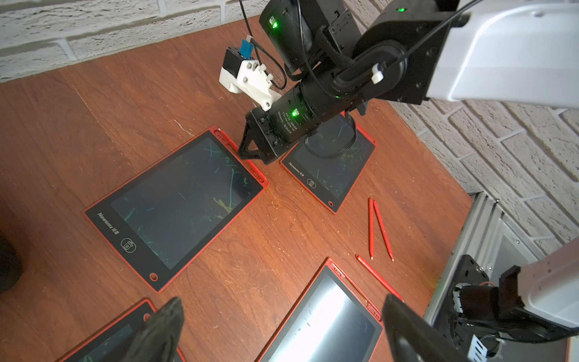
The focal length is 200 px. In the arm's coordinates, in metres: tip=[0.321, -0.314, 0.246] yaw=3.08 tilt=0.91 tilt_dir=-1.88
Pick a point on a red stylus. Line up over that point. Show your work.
Red stylus: pixel (371, 201)
Going straight down, the gripper lands at: (239, 285)
Gap right in the picture: about 0.252 m
Gap up in the picture: about 0.144 m
Picture right, in the arm's axes = (cos(yaw), sin(yaw)) = (cos(3.08), sin(3.08)) = (-0.998, 0.062)
Picture up, in the arm's axes = (-sin(yaw), cos(yaw)) = (-0.062, -0.998)
Move = gap right * picture right + gap up * picture up = 0.252 * (-0.998, 0.062) + 0.144 * (-0.062, -0.998) = (-0.260, -0.128) m
New position = tip + move = (0.321, -0.314) + (-0.260, -0.128) = (0.061, -0.442) m
Length of the move = sqrt((-0.260)^2 + (-0.128)^2) = 0.290 m
Lined up before the move (within 0.02 m)? 0.290 >= 0.02, so no
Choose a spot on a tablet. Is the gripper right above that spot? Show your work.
Tablet: pixel (159, 219)
Going straight down, the gripper lands at: (239, 285)
Gap right in the picture: about -0.120 m
Gap up in the picture: about 0.084 m
Picture right, in the arm's axes = (cos(yaw), sin(yaw)) = (cos(3.08), sin(3.08)) = (-0.998, 0.062)
Picture up, in the arm's axes = (-sin(yaw), cos(yaw)) = (-0.062, -0.998)
Move = gap right * picture right + gap up * picture up = -0.120 * (-0.998, 0.062) + 0.084 * (-0.062, -0.998) = (0.115, -0.091) m
New position = tip + move = (0.321, -0.314) + (0.115, -0.091) = (0.436, -0.405) m
Length of the move = sqrt(0.115^2 + (-0.091)^2) = 0.147 m
Lined up (within 0.02 m)? 0.147 >= 0.02, so no
